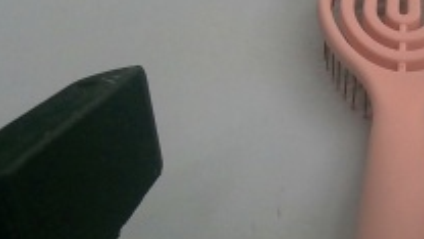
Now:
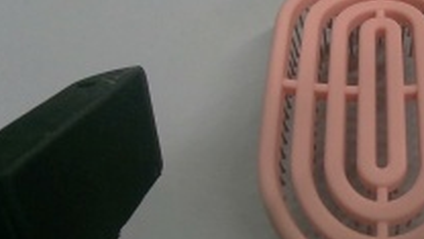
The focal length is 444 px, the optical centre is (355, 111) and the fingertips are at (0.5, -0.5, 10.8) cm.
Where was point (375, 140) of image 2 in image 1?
[399, 1]
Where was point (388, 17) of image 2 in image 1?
out of view
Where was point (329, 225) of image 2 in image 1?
[365, 40]
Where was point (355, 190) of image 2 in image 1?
[384, 24]
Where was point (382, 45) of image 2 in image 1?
out of view
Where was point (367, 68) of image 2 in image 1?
out of view
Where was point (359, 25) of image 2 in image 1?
out of view
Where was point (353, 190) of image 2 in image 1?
[383, 24]
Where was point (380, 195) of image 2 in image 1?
[401, 28]
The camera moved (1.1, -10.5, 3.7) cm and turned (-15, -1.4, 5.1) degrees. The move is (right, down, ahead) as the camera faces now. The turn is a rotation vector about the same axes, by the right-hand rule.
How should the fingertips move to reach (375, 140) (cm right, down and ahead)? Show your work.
Same point in image 1: (399, 1)
Lens distortion: small
With the camera's turn undone = (399, 1) rotated by (15, 1.4, -5.1) degrees = (399, -139)
Parallax in y = -139 - 140 = -279 px
Pixels from centre = -139 - 111 = -250 px
Depth = (focal length × move down - pixels from centre × move ahead) / parallax = (444 × (-10.5) - (-250) × 3.7) / (-279) = (-4662 - (-925)) / (-279) = -3737 / (-279) = 13.4 cm
Right of the camera = (x - centre x) × depth / focal length = (375 - 355) × 13.4 / 444 = 0.6 cm
Down from the camera = (y - centre y) × depth / focal length = (140 - 111) × 13.4 / 444 = 0.9 cm
From the fingertips = (right, down, depth) - fingertips = (0.6, 0.9, 13.4) - (0.5, -0.5, 10.8) = (0.1, 1.4, 2.6) cm
Between the fingers? no
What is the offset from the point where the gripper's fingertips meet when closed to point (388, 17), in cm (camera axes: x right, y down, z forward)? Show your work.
Same point in image 1: out of view, so can't triangulate
Depth ≈ 16.1 cm
Right of the camera = (x - centre x) × depth / focal length = (388 - 355) × 16.1 / 444 = 1.2 cm
Down from the camera = (y - centre y) × depth / focal length = (17 - 111) × 16.1 / 444 = -3.4 cm
From the fingertips = (right, down, depth) - fingertips = (1.2, -3.4, 16.1) - (0.5, -0.5, 10.8) = (0.7, -2.9, 5.3) cm
Between the fingers? no
